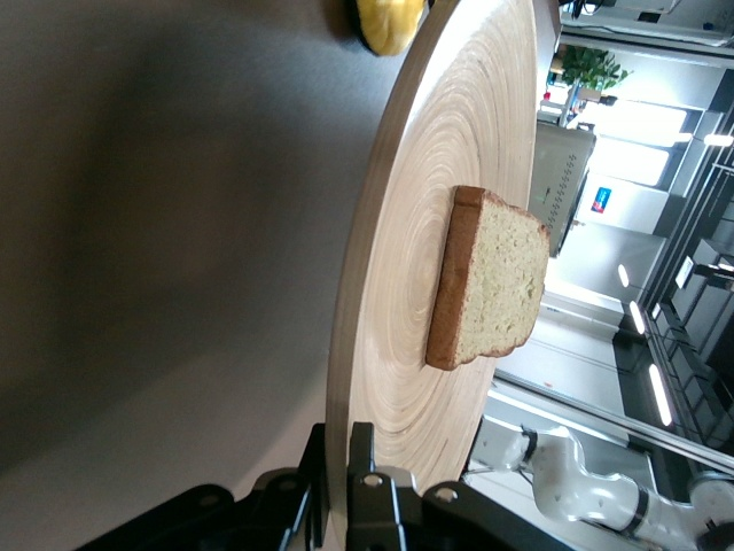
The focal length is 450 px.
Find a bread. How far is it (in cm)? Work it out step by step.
Position in the image: (498, 243)
Edges: (477, 356), (506, 203)
Size in pixels = √((506 - 477)² + (356 - 203)²) = 156 px
Real size ≈ 9.3 cm
Distance = focal length × real size / size in pixels = 450 × 9.3 / 156 = 26.8 cm
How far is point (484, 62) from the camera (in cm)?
20.3
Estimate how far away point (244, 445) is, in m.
0.29
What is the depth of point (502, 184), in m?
0.29
